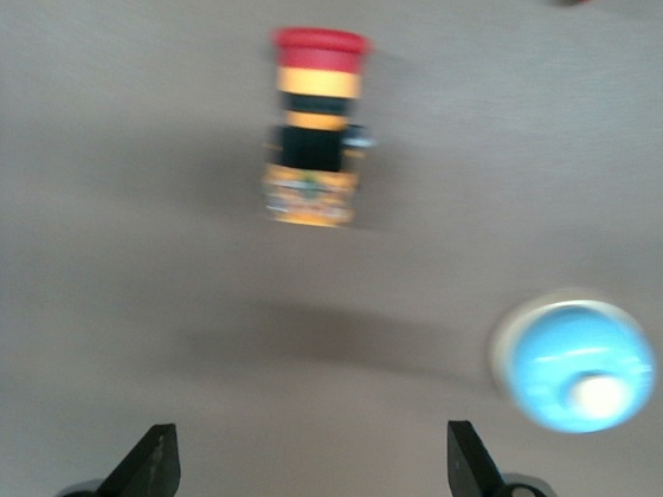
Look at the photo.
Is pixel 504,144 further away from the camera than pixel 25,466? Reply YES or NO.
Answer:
NO
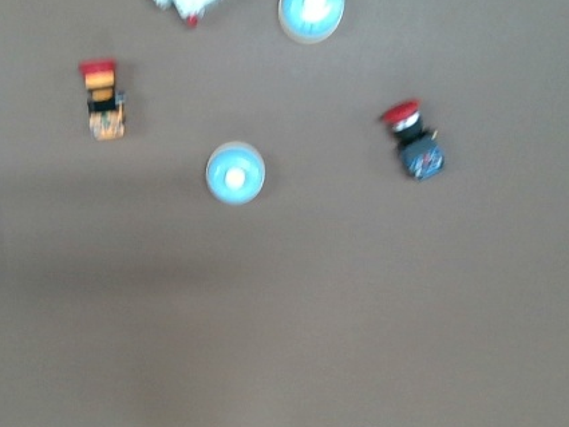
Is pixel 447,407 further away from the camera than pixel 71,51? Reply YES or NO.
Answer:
YES
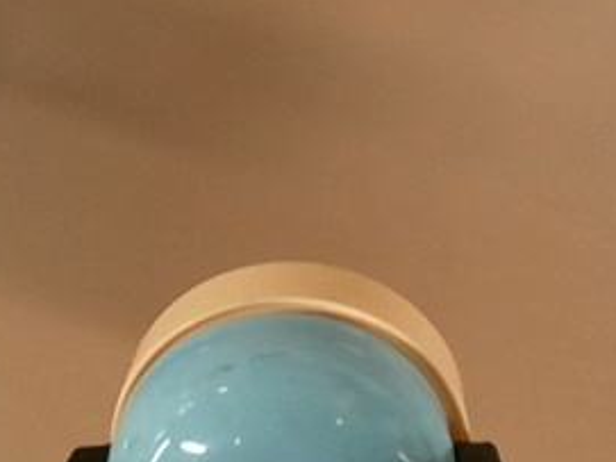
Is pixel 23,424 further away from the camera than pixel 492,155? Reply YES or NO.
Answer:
YES
